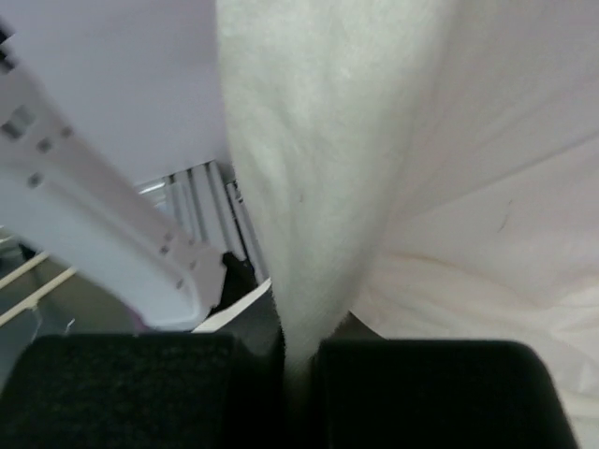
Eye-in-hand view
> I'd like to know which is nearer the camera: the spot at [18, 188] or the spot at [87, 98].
The spot at [18, 188]
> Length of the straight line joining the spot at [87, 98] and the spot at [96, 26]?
About 92 mm
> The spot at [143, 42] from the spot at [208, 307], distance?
About 341 mm
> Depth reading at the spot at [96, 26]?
About 400 mm
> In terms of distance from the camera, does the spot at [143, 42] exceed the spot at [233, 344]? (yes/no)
Yes
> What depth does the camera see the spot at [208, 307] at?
About 271 mm
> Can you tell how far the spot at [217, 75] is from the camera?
About 490 mm
